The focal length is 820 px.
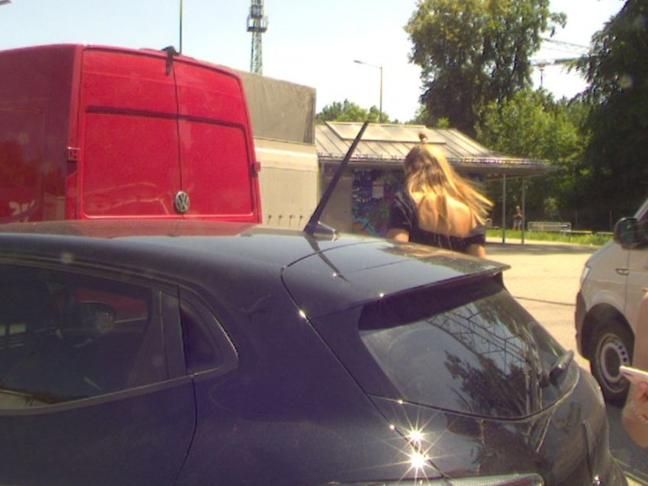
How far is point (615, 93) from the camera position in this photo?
5340 cm

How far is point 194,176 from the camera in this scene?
564 centimetres

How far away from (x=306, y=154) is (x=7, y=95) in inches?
179

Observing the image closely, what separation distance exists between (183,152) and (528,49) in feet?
210

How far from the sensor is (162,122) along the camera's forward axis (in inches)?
214

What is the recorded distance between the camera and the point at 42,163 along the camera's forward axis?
16.3 feet

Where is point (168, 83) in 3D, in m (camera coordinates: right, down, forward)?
(-1.05, -1.03, 5.45)

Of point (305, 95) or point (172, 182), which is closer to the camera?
point (172, 182)

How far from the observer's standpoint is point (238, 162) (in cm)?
603

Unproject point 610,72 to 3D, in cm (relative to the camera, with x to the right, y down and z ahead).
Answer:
(1771, -1022, 5050)

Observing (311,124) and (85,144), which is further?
(311,124)

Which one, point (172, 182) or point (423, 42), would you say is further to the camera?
point (423, 42)

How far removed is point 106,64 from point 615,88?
54.0m

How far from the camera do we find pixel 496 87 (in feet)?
206

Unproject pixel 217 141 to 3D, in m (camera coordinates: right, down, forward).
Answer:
(-0.77, -0.70, 5.83)

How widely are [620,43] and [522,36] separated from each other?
1482 centimetres

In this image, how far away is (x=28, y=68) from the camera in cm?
514

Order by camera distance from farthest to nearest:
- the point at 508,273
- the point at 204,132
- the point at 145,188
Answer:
the point at 204,132 > the point at 145,188 > the point at 508,273

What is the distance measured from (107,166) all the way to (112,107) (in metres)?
0.37

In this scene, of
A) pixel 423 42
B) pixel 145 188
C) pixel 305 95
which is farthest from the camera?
pixel 423 42

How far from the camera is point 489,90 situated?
62.6 m

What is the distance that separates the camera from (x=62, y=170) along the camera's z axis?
16.0ft

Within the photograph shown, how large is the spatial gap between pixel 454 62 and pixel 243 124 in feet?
193
